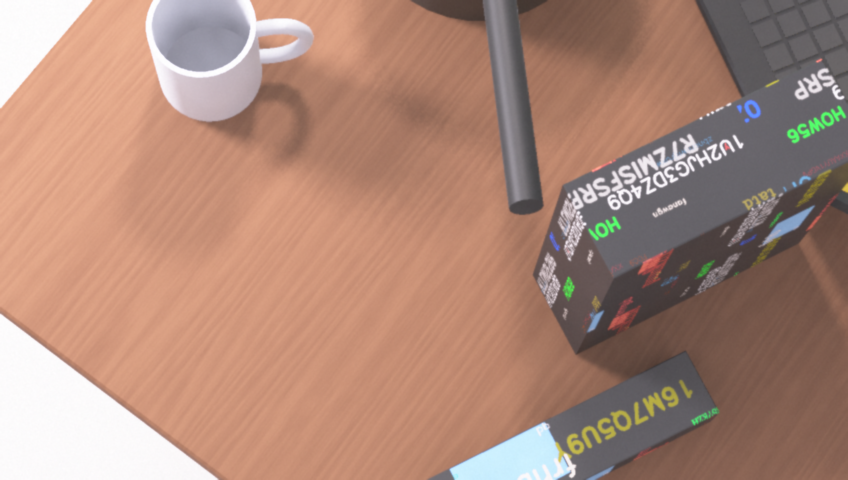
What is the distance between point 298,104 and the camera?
1418mm

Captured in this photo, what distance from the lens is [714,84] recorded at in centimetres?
143.1

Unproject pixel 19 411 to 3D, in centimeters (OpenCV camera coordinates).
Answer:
(-40.8, 17.3, 208.7)

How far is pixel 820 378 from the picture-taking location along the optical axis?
1380mm

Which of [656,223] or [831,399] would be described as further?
[831,399]

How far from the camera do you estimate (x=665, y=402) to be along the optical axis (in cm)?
133.6

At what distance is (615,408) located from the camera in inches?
52.50

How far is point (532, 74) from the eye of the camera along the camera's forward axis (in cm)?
142.9

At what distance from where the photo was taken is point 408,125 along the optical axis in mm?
1417

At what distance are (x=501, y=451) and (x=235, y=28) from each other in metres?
0.345

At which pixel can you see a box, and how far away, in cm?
(694, 207), 118.4 cm

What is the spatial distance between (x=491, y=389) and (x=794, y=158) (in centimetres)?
28.6

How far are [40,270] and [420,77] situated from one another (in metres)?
0.290

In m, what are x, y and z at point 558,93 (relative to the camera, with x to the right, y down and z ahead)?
(0.093, -0.101, 1.426)

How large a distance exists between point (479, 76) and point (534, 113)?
46 mm

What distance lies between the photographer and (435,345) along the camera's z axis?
137.8 cm

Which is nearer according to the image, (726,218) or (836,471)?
(726,218)

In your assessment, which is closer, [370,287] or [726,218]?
[726,218]
